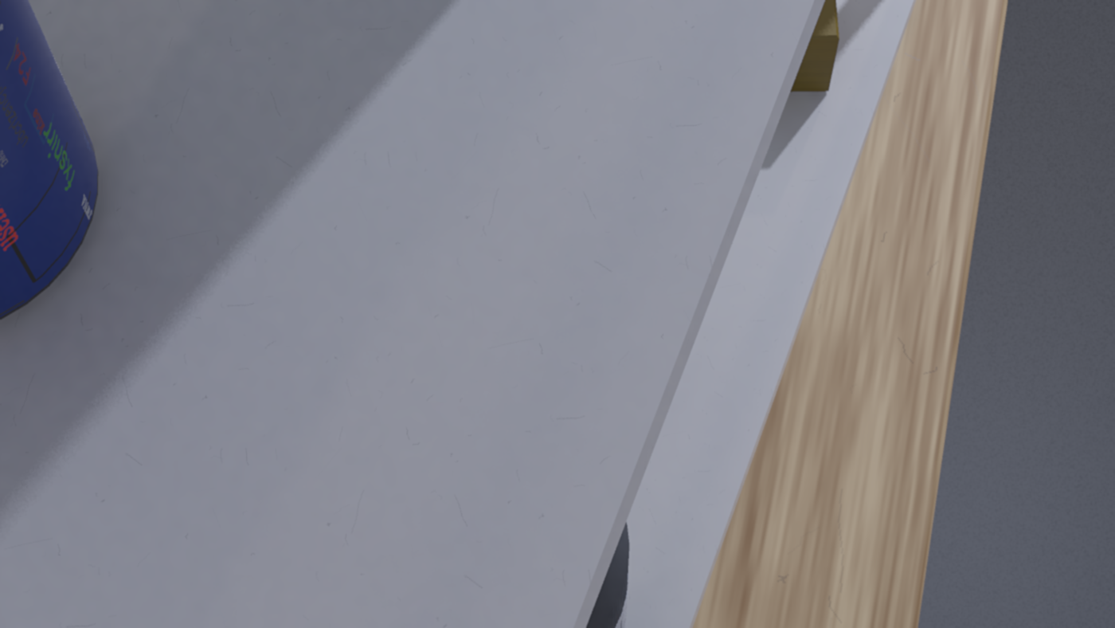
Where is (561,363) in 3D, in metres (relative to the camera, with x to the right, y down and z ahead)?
(0.001, 0.008, 0.312)

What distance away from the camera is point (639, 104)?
0.333m

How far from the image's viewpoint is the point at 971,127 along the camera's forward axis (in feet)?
2.304

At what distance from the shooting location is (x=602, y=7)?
342 millimetres

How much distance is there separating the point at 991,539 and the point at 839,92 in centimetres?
95.0

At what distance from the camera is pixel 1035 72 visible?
1.763 m

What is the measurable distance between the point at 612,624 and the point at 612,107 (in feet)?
0.604

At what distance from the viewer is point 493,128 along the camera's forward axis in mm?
331

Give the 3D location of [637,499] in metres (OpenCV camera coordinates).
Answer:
(0.026, 0.060, 0.624)

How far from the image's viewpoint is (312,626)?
29.3 centimetres

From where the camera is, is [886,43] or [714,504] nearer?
[714,504]

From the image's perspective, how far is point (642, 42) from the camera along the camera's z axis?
33.9 cm

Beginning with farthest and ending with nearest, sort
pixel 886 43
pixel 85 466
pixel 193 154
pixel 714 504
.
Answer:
pixel 886 43 > pixel 714 504 > pixel 193 154 > pixel 85 466

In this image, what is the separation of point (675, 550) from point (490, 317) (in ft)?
1.029

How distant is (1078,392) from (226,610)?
1417mm

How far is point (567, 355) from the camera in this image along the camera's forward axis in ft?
1.025

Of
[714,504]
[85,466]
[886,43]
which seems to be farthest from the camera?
[886,43]

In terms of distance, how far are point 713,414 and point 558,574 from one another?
1.130 ft

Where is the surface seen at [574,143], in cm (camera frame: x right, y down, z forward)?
(0.3, -2.9, 33.0)

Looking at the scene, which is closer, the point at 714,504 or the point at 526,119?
the point at 526,119

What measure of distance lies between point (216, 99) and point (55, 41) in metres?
0.032

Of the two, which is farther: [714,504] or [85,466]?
[714,504]

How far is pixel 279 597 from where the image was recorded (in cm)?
29.5
